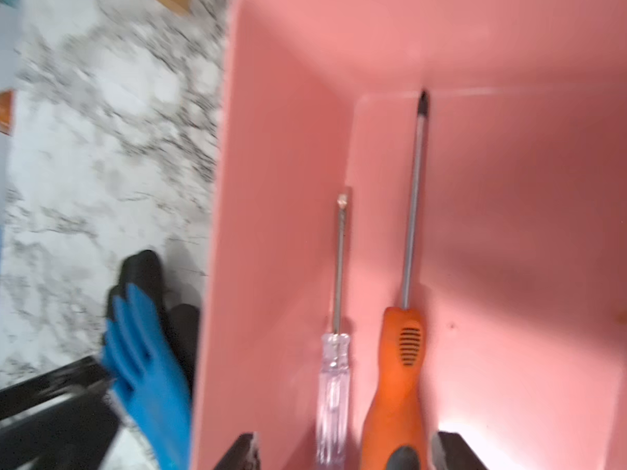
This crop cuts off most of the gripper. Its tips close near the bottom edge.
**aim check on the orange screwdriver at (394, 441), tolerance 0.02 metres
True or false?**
False.

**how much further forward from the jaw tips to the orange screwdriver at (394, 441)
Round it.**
About 4 centimetres along the axis.

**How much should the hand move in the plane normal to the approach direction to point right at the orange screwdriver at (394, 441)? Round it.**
You'd move 2 centimetres to the right and 5 centimetres down.

